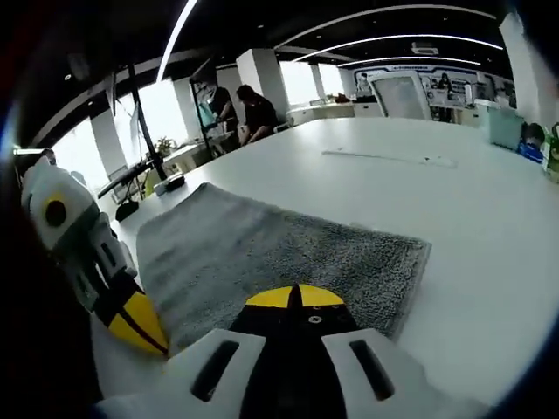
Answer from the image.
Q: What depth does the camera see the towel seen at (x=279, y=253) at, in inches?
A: 6.1
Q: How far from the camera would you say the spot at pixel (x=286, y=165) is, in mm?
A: 384
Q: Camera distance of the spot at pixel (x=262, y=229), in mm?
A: 184
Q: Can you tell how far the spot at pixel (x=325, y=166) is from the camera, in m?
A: 0.330
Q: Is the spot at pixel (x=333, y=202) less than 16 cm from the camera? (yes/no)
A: No
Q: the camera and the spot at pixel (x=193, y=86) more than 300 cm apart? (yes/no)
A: No
